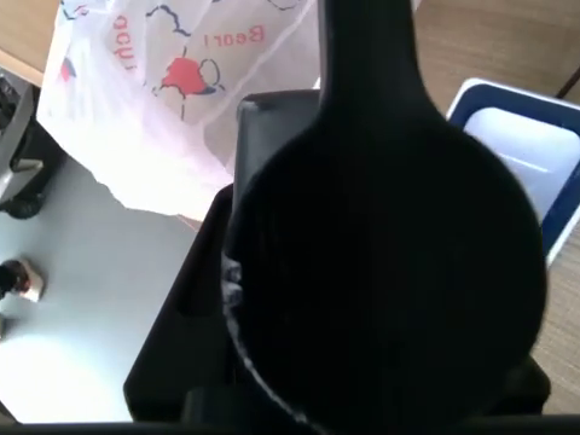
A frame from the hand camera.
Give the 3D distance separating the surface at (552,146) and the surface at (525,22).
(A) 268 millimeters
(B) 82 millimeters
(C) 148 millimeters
(C) 148 millimeters

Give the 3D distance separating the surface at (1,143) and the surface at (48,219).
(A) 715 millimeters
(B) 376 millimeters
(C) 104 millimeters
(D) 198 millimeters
(B) 376 millimeters

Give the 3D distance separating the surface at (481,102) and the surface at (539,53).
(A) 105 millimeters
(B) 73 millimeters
(A) 105 millimeters

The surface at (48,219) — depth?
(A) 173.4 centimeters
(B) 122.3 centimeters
(A) 173.4 centimeters

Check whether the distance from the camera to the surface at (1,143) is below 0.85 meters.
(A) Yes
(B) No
(B) No

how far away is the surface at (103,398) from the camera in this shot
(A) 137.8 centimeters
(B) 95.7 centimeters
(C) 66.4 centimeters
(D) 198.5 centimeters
(A) 137.8 centimeters

